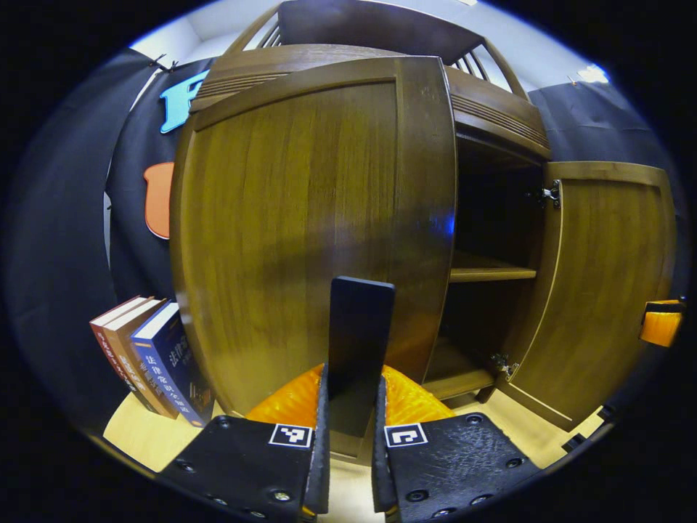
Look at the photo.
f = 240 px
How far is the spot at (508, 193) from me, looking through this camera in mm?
approximately 353 mm
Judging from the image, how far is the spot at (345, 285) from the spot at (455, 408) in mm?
approximately 554 mm
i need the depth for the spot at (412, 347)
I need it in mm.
approximately 155 mm
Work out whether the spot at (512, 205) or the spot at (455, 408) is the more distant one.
the spot at (455, 408)
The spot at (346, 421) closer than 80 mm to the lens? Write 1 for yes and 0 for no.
0
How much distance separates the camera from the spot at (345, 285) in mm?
approximately 98 mm
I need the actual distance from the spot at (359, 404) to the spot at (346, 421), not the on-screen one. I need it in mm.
approximately 22 mm
